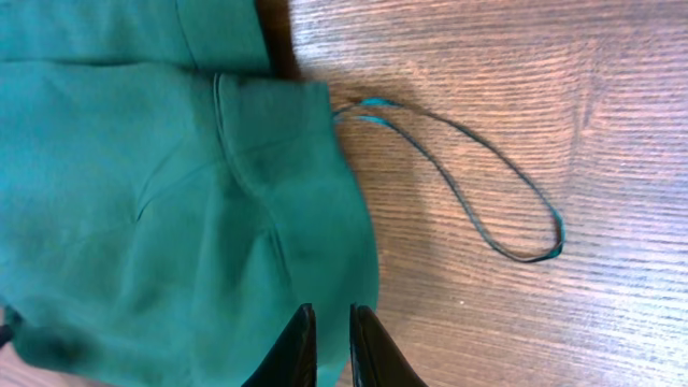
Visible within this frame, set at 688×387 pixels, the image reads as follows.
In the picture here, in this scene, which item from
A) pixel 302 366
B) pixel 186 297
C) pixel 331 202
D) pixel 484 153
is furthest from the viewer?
pixel 186 297

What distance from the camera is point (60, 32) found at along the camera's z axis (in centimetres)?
19.1

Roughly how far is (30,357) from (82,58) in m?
0.291

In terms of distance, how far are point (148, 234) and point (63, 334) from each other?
17.5cm

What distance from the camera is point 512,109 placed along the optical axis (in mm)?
133

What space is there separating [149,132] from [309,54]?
9.7 cm

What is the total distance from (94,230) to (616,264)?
29.0 cm

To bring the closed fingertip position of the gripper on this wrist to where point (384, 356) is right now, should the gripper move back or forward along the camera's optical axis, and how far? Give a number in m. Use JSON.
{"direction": "back", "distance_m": 0.031}

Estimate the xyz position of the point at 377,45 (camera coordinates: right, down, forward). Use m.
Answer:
(0.015, -0.061, 0.144)

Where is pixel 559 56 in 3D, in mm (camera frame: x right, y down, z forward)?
(77, -48, 122)

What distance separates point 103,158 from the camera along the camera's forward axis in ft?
0.670

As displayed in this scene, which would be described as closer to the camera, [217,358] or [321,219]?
[321,219]

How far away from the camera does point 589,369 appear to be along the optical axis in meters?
0.157

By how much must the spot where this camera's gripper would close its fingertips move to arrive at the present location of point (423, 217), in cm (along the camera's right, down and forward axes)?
(3.9, -2.3, 6.8)

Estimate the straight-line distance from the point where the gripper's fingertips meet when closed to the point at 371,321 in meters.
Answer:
0.019

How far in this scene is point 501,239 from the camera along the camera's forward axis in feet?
0.499

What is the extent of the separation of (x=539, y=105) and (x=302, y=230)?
112mm

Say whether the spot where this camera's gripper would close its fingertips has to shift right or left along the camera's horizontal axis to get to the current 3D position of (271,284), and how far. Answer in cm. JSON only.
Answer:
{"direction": "left", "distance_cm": 3.6}

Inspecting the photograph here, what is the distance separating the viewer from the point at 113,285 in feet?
0.776

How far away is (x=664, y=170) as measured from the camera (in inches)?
4.81

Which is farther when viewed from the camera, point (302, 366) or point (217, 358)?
point (217, 358)

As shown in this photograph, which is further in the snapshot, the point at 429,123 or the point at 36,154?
the point at 36,154

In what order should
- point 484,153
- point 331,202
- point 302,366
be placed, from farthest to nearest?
1. point 331,202
2. point 484,153
3. point 302,366

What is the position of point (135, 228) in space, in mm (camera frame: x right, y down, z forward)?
(-126, 22, 213)

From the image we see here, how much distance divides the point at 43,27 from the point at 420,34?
0.690 feet

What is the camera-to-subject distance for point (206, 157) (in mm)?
175

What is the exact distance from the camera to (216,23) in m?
0.160
